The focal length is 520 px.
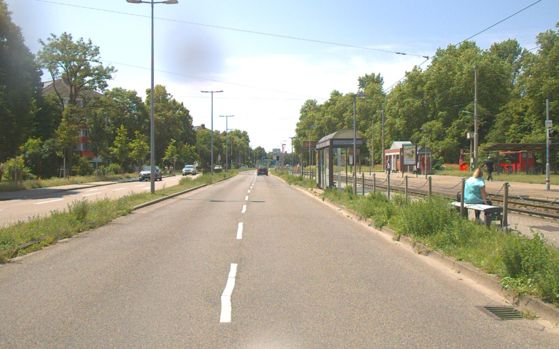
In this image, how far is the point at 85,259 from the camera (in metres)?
8.43

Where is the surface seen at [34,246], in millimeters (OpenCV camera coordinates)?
(-4332, 1214, 9265)

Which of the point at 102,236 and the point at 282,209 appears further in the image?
the point at 282,209

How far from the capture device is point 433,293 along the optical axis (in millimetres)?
6383

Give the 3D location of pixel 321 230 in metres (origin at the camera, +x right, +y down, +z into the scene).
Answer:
(1.00, 1.27, 12.48)

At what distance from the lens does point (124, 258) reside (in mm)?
8497

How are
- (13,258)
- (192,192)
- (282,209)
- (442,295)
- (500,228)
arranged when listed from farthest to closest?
(192,192), (282,209), (500,228), (13,258), (442,295)

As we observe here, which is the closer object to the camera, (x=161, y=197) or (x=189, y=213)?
(x=189, y=213)

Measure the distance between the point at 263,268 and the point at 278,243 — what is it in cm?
235

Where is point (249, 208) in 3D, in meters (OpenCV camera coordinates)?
(-1.02, 1.13, 17.91)

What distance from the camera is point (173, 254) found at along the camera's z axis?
8926 mm

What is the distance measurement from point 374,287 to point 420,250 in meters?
3.03

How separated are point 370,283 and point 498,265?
175 cm

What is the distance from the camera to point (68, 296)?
6019 mm

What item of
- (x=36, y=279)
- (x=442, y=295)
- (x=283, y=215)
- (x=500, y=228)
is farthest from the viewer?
(x=283, y=215)

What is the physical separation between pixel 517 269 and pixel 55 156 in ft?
168

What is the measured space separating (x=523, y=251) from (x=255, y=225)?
7.76m

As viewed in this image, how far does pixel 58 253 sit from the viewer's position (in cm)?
881

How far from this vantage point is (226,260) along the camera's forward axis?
8.42 meters

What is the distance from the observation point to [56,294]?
6.22 meters

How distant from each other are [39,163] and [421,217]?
151ft

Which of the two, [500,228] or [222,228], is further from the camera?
[222,228]

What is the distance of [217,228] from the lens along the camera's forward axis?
40.3 feet
